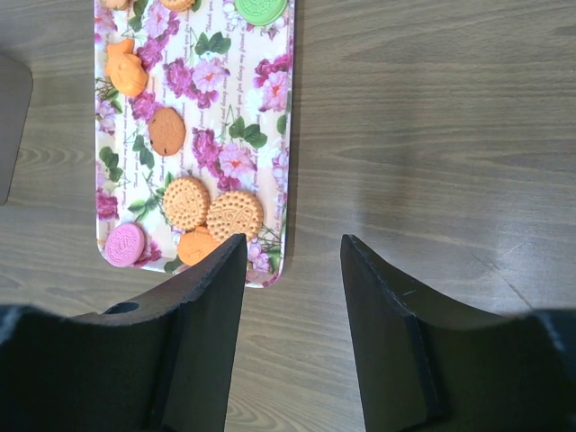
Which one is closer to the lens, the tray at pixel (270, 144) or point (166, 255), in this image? The tray at pixel (270, 144).
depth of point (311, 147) About 281 mm.
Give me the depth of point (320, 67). About 273 mm.
